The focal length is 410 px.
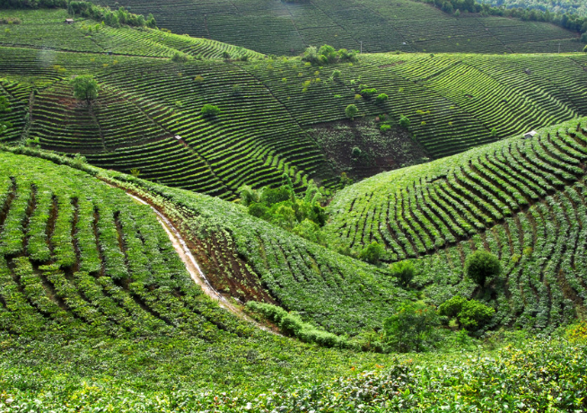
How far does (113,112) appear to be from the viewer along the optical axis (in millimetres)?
70812

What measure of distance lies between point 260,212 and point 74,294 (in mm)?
25255

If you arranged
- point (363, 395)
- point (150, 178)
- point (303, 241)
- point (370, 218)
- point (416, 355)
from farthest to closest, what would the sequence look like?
1. point (150, 178)
2. point (370, 218)
3. point (303, 241)
4. point (416, 355)
5. point (363, 395)

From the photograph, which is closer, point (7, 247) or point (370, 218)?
point (7, 247)

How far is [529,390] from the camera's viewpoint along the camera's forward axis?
1275cm

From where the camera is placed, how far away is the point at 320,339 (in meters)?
23.3

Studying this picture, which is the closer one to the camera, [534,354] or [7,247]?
[534,354]

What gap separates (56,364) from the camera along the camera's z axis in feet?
58.7

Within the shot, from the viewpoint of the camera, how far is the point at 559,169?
44406mm

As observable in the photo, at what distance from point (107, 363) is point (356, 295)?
1832 centimetres

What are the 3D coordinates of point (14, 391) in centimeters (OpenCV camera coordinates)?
(-926, 613, 1370)

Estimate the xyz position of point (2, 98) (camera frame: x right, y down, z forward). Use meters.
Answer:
(-46.08, -17.11, 65.19)

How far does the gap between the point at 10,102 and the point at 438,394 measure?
7669 centimetres

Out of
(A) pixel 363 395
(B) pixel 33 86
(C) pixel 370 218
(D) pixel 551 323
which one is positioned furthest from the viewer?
(B) pixel 33 86

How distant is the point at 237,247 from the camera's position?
32.3 metres

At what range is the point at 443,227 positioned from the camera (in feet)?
141

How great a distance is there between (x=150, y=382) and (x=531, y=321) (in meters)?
25.5

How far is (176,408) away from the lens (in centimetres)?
1320

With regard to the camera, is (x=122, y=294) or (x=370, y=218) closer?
(x=122, y=294)

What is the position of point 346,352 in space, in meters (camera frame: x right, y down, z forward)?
(2.87, 7.98, 22.53)

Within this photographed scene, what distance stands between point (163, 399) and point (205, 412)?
2121mm

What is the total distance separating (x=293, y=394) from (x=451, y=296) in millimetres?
24225

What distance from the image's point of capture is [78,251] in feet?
88.5
